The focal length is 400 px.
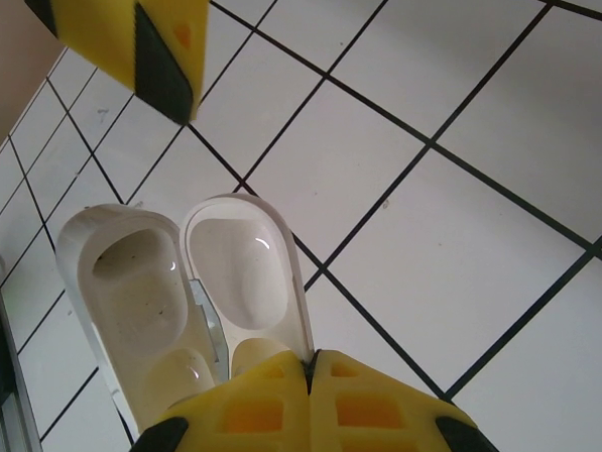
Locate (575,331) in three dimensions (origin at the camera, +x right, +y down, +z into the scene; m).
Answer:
(0.125, 0.048, 0.179)

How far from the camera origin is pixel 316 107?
288 mm

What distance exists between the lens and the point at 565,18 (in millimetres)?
215

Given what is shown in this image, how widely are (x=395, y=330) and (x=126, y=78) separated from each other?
7.09 inches

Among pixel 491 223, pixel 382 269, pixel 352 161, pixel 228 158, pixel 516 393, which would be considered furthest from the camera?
pixel 228 158

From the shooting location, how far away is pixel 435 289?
21.4 cm

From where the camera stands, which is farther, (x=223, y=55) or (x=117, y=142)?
(x=117, y=142)

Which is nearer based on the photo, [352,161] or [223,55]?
[352,161]

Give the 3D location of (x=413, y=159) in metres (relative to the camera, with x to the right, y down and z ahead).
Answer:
(0.068, -0.040, 0.239)

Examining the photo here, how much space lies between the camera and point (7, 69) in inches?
22.31

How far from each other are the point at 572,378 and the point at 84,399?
1.166 ft

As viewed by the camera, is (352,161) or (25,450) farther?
(25,450)

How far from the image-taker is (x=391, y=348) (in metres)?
0.22

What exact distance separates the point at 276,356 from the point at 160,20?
0.08 m

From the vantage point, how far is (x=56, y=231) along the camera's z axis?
0.43m

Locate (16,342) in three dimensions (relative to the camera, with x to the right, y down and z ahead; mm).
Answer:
(-298, 122, 413)

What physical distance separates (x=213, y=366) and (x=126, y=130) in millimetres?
371

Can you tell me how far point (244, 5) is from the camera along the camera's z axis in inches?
14.16

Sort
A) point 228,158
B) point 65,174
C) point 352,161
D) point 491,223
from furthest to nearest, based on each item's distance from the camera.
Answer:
point 65,174, point 228,158, point 352,161, point 491,223

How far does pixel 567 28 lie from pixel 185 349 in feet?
0.82

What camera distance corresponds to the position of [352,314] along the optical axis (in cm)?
23.4

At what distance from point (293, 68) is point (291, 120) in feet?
0.15

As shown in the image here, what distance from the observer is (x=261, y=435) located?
58mm
